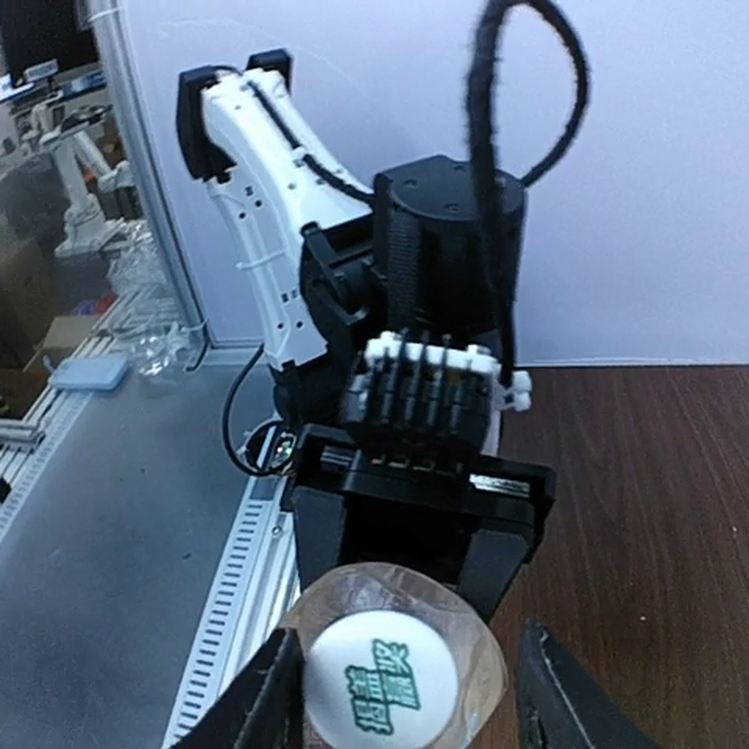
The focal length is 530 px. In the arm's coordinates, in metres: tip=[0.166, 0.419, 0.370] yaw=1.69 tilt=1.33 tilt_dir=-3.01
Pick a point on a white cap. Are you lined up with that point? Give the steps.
White cap: pixel (379, 670)
Going straight down, the gripper lands at: (411, 655)
Offset right in the image: about -0.005 m
Offset up in the image: about -0.005 m
Image right, in the arm's axes = (cos(yaw), sin(yaw)) = (cos(1.69), sin(1.69)) = (-0.119, 0.993)
Image up, in the arm's axes = (-sin(yaw), cos(yaw)) = (-0.993, -0.119)
Move = offset right * image right + offset up * image up = -0.005 * (-0.119, 0.993) + (-0.005) * (-0.993, -0.119) = (0.006, -0.004) m
New position = tip + move = (0.166, 0.419) + (0.006, -0.004) = (0.172, 0.415) m
Length of the move = sqrt(0.006^2 + (-0.004)^2) = 0.007 m
Lined up (within 0.02 m)? 0.007 < 0.02, so yes
